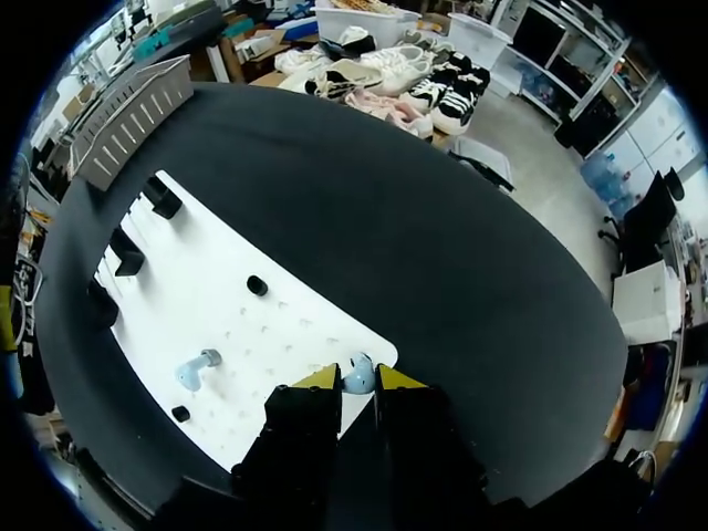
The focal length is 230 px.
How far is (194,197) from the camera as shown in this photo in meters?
0.167

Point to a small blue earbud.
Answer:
[356,373]

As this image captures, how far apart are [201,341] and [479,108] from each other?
7.249 ft

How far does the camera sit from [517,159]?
123.8 centimetres

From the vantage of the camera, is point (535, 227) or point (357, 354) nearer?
point (357, 354)

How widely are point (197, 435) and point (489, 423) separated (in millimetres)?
228

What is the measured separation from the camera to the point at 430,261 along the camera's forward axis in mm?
164

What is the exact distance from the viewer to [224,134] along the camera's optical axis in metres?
0.188

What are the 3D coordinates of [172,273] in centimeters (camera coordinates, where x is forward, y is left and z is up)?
(14.3, 14.9, 0.3)

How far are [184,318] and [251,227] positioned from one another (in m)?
0.087

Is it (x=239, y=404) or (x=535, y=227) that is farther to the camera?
(x=535, y=227)

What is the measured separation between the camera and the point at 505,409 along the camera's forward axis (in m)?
0.140

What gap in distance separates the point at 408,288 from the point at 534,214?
1502 mm

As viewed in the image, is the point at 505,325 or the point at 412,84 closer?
the point at 505,325

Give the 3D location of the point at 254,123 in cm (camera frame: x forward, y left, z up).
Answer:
(19.2, 11.2, 16.6)

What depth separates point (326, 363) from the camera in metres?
0.138

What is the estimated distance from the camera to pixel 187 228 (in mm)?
152

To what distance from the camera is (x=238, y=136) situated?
0.187 metres
